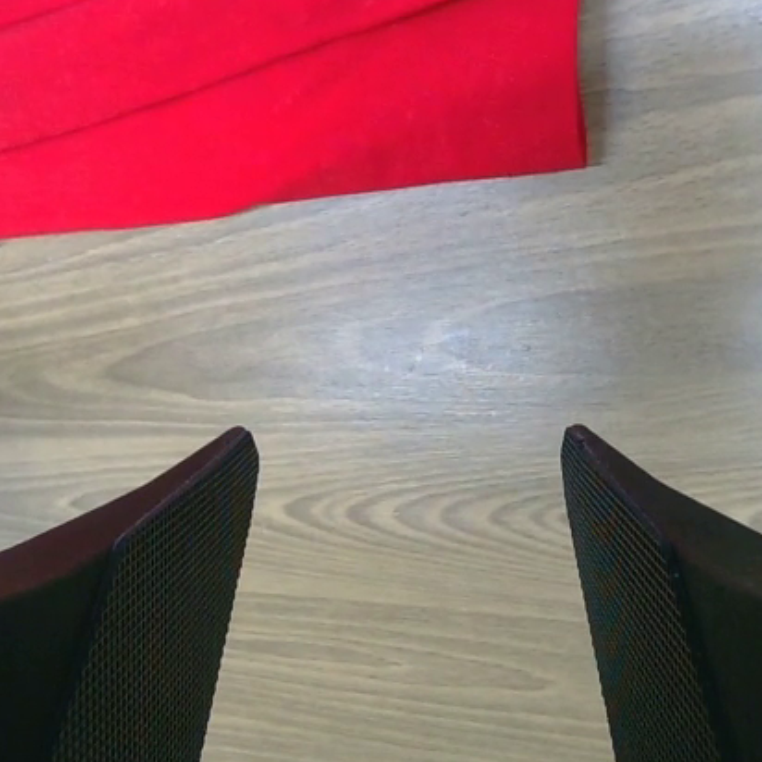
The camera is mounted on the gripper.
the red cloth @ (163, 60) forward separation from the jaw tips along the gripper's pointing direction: 15.6 cm
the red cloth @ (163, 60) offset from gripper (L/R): 8.6 cm left
